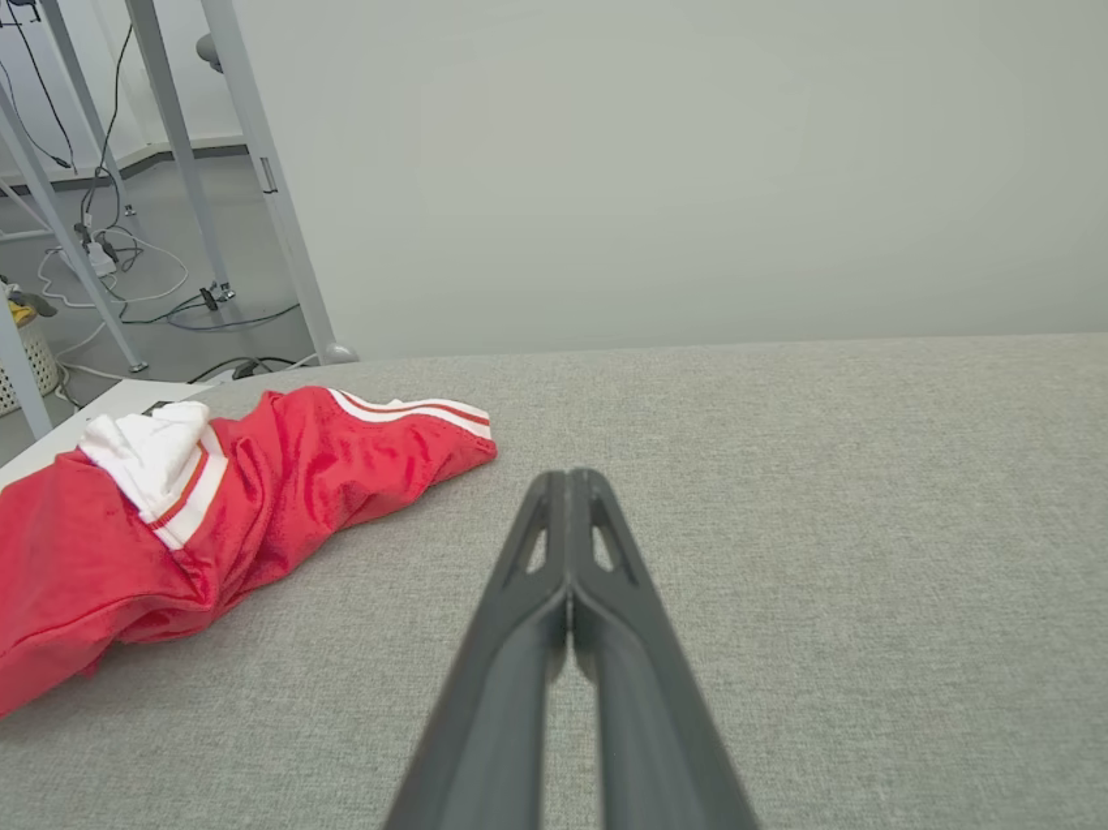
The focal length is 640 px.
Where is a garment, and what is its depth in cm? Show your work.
Position in the image: (171, 516)
Endpoints: (85, 434), (200, 629)
Size in pixels = √((200 - 85)² + (629 - 434)²) = 226 px
Real size ≈ 9.5 cm
Distance from the camera = focal length · real size / size in pixels = 640 · 9.5 / 226 = 26.9 cm
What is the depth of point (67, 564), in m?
0.23
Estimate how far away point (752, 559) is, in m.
0.28
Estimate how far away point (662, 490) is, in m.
0.32
